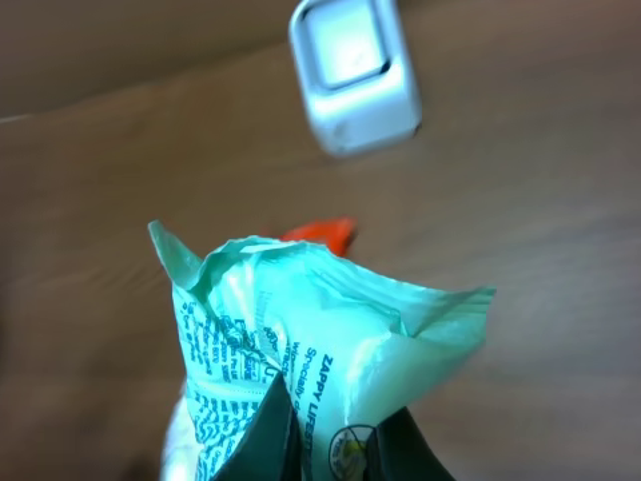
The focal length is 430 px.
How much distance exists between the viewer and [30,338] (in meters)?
0.53

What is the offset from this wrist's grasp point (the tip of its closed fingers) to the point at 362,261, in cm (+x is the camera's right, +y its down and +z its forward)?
(3.5, -1.6, 29.0)

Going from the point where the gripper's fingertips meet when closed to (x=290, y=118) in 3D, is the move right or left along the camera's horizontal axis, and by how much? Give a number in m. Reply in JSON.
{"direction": "left", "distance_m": 0.035}

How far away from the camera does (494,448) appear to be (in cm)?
30.3

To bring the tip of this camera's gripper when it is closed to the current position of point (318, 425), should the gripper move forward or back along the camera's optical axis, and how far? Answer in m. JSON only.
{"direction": "back", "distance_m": 0.026}

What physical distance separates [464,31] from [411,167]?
14.9 centimetres

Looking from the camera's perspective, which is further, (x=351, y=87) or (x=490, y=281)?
(x=351, y=87)

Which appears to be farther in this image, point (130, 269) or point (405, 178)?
point (130, 269)

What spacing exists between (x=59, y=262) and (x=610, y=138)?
605mm

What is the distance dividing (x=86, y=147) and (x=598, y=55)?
0.61m

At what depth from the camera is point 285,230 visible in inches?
16.84

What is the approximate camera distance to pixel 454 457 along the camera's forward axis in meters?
0.31

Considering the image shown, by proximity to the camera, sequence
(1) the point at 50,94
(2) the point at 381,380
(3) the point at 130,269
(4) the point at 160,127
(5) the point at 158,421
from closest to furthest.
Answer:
(2) the point at 381,380
(5) the point at 158,421
(3) the point at 130,269
(4) the point at 160,127
(1) the point at 50,94

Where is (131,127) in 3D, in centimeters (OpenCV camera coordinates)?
(-24.7, -14.8, 57.0)

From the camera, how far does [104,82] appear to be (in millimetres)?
612

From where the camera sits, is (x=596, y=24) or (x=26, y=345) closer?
(x=596, y=24)

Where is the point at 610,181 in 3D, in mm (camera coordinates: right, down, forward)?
(223, -46, 323)

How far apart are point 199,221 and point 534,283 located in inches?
13.20

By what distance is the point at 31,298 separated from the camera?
54.7 cm

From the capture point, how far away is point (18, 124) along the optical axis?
2.247ft

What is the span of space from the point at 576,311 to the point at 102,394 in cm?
45.3

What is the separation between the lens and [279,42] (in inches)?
20.05

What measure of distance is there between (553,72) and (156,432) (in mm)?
489

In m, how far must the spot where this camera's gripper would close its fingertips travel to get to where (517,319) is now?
0.27

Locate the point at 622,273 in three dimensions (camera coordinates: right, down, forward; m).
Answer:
(0.217, 0.023, 0.302)

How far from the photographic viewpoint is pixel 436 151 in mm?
388

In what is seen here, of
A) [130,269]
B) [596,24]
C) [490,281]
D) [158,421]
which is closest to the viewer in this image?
[490,281]
